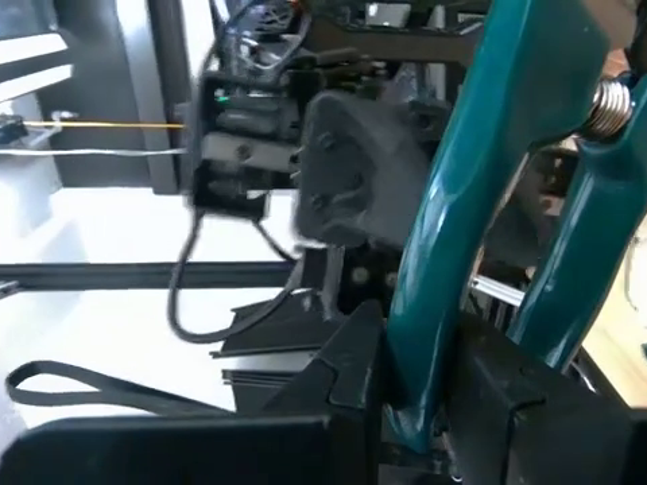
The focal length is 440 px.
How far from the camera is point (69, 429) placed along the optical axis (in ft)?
0.121

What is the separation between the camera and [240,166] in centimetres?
17.4

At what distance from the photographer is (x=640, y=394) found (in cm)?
46.5

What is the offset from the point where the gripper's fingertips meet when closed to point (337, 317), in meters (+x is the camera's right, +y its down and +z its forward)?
(-0.016, 0.018, 0.109)

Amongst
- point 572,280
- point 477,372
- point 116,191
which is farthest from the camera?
point 116,191

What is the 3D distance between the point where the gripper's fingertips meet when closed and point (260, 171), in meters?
0.095

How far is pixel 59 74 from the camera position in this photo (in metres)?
2.213

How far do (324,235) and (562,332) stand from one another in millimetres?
94

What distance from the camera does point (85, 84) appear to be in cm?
327.7

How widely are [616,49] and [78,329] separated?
3.784m

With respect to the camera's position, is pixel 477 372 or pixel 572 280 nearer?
pixel 477 372

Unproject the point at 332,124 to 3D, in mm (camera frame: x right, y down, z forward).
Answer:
(4, -42, 156)

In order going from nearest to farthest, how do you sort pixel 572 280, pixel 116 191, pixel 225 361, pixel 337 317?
pixel 572 280 → pixel 337 317 → pixel 225 361 → pixel 116 191

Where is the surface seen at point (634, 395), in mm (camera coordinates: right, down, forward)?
(368, 182, 475)

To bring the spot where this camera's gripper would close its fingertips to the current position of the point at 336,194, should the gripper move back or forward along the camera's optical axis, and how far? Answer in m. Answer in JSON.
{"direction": "forward", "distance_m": 0.055}

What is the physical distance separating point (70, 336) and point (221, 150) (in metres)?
3.674

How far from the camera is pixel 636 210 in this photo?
0.277ft

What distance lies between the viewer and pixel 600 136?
0.266 feet

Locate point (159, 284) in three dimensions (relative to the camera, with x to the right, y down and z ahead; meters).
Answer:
(-0.256, 0.067, 0.723)

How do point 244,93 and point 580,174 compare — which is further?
point 244,93

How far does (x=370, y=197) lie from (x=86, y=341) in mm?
3674

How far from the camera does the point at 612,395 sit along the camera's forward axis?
0.513 m

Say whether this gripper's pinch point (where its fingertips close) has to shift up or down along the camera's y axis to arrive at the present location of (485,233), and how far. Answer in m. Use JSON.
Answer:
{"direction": "up", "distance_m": 0.020}

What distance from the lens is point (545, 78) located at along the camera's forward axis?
0.234 feet

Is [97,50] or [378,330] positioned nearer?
[378,330]

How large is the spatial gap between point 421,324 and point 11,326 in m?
3.698

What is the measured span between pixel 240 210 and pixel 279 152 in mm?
29
